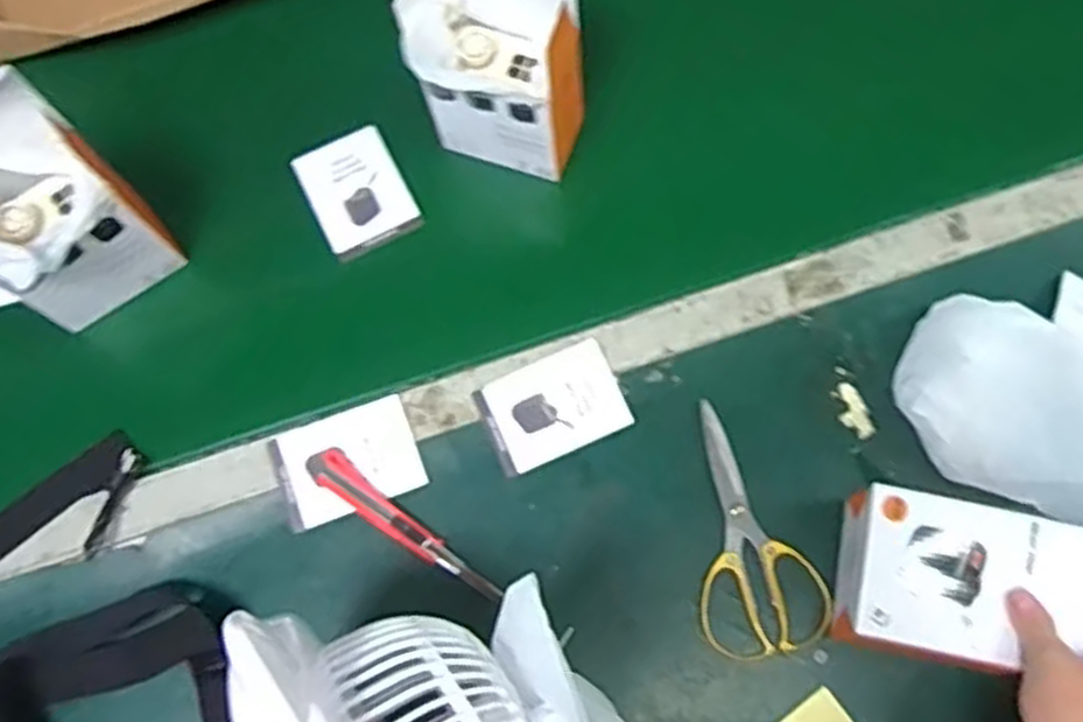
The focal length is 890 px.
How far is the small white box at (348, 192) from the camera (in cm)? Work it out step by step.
Edges: (333, 140), (382, 243)
True size ≈ 9.0 cm
Apparent size = sqrt((382 - 333)^2 + (243 - 140)^2) = 114 px
Distance = focal length * true size / apparent size = 890 * 9.0 / 114 = 70.3 cm
